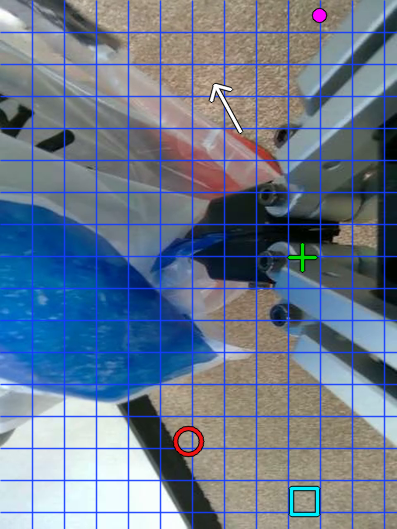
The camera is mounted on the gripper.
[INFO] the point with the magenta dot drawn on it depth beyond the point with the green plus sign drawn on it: 15.0 cm
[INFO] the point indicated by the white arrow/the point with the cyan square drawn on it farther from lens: The point with the cyan square drawn on it
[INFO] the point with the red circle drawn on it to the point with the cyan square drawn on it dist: 16.5 cm
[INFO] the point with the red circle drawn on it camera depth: 49.8 cm
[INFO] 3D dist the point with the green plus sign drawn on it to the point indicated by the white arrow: 29.0 cm
